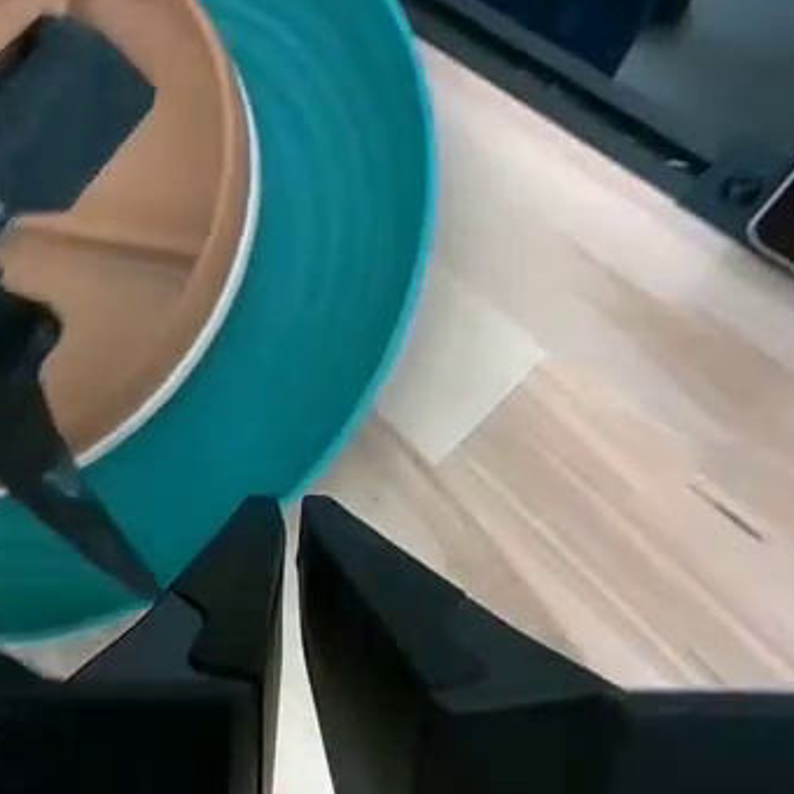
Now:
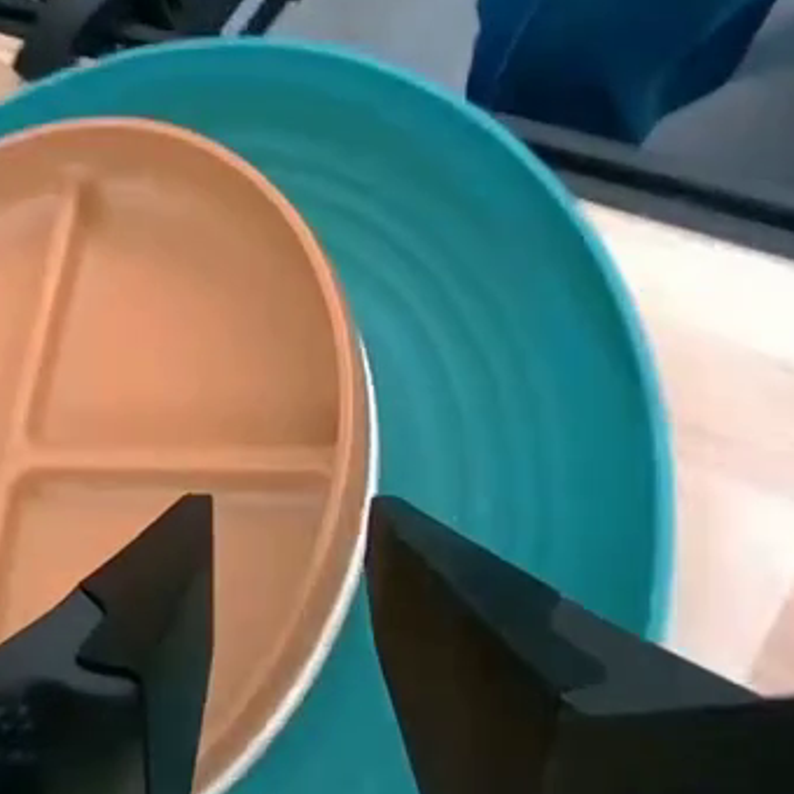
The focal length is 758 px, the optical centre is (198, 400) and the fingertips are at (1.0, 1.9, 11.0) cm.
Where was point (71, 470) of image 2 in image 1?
[37, 229]
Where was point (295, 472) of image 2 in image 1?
[171, 252]
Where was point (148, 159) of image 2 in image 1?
out of view
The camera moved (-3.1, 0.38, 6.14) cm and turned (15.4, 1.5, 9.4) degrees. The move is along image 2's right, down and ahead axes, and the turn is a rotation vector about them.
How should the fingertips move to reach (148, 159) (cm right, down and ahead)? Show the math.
Same point in image 1: out of view, so can't triangulate
Estimated depth ≈ 19.8 cm
Right of the camera = (x - centre x) · depth / focal length = (148 - 198) · 19.8 / 758 = -1.3 cm
Down from the camera = (y - centre y) · depth / focal length = (159 - 400) · 19.8 / 758 = -6.3 cm
From the fingertips = (right, down, depth) - fingertips = (-1.3, -6.3, 19.8) - (1.0, 1.9, 11.0) = (-2.3, -8.2, 8.8) cm
Between the fingers? no
